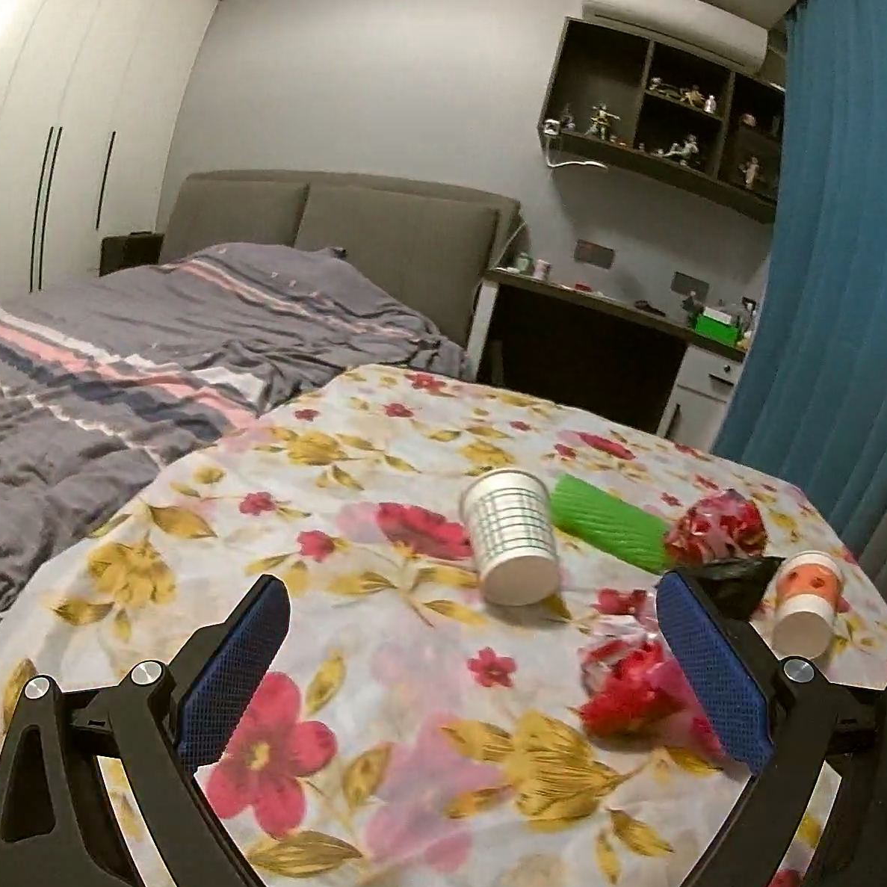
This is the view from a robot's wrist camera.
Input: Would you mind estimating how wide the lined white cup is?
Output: roughly 55 mm
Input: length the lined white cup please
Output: close to 99 mm
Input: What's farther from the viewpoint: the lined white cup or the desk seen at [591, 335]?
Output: The desk is more distant.
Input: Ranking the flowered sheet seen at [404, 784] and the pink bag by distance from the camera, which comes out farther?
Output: The pink bag is farther.
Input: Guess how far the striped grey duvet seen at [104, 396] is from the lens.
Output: 610 mm from the camera.
